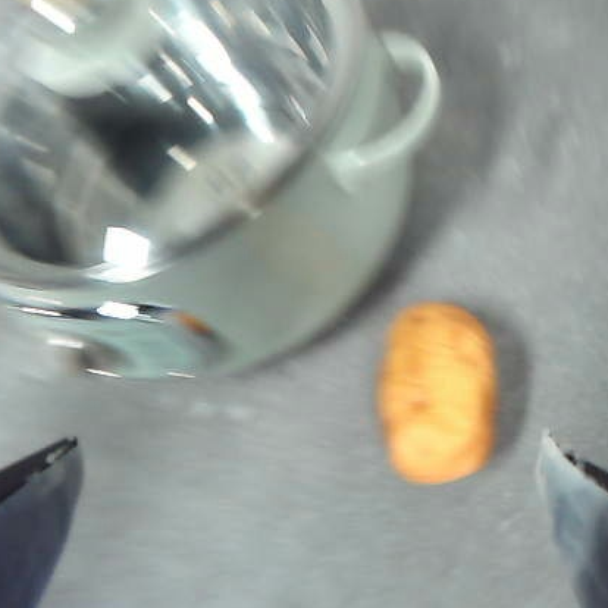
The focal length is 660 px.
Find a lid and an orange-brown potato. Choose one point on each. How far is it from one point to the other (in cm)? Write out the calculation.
Lid: at (99, 162), depth ≈ 41.3 cm
Orange-brown potato: at (438, 388), depth ≈ 30.6 cm
Offset across the image ≈ 23.3 cm
Depth offset = 41.3 - 30.6 = 10.7 cm
Total distance = sqrt(offset across the image^2 + depth offset^2) = sqrt(23.3^2 + 10.7^2) = 25.6 cm
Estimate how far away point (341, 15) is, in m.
0.308
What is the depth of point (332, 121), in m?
0.281
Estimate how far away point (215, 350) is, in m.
0.334
